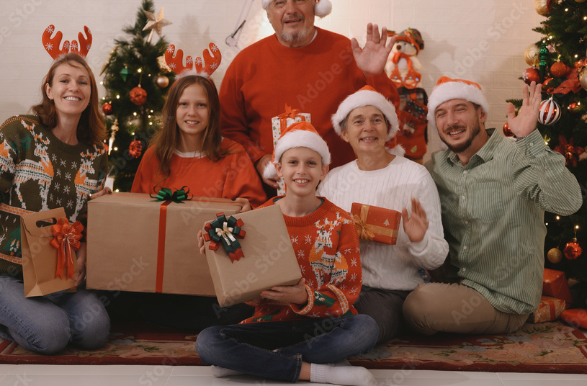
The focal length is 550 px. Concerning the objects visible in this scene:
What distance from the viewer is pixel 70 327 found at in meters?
2.49

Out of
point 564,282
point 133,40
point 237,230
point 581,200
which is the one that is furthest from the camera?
point 133,40

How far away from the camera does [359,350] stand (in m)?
2.25

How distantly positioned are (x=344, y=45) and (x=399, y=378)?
6.45 feet

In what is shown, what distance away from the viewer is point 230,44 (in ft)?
13.6

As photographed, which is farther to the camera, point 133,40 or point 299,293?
point 133,40

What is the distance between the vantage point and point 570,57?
3.00 meters

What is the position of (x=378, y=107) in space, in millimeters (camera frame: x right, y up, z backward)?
(423, 425, -2731)

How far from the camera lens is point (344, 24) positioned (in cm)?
415

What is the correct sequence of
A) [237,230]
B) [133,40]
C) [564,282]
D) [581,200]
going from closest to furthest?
1. [237,230]
2. [581,200]
3. [564,282]
4. [133,40]

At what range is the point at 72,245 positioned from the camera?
2.50 metres

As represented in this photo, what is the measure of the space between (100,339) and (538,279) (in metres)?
2.08

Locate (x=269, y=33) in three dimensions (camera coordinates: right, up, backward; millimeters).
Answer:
(-182, 1221, -4177)

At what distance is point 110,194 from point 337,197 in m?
1.11

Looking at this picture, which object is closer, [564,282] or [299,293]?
[299,293]

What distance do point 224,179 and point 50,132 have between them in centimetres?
87

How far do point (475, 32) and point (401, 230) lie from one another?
2.18 meters

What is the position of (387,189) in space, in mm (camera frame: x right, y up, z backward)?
(459, 16, -2682)

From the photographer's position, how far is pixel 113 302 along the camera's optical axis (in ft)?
9.44

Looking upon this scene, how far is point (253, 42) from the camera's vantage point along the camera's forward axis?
4.19 m

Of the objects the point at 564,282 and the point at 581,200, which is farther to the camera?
the point at 564,282

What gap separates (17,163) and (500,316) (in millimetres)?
2396

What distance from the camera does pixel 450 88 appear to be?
9.01ft
